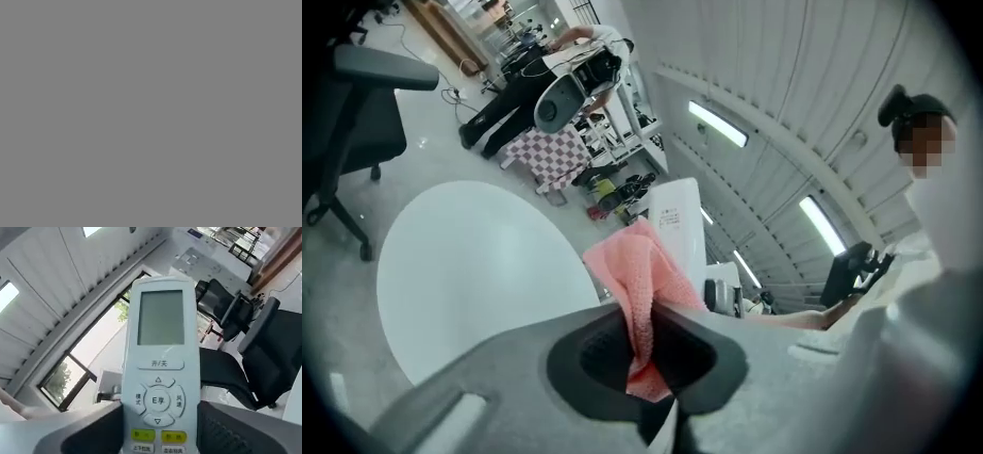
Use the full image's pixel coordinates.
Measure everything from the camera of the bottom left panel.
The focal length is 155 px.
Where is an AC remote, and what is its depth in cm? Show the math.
Location: (160, 366)
Edges: (120, 382), (201, 386)
Size in the image = sqrt((201 - 120)^2 + (386 - 382)^2) = 81 px
True size: about 5.2 cm
Distance from the camera = focal length * true size / size in the image = 155 * 5.2 / 81 = 10.0 cm
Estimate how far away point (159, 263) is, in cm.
362.6
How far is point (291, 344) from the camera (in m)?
0.618
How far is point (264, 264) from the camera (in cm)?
286.8
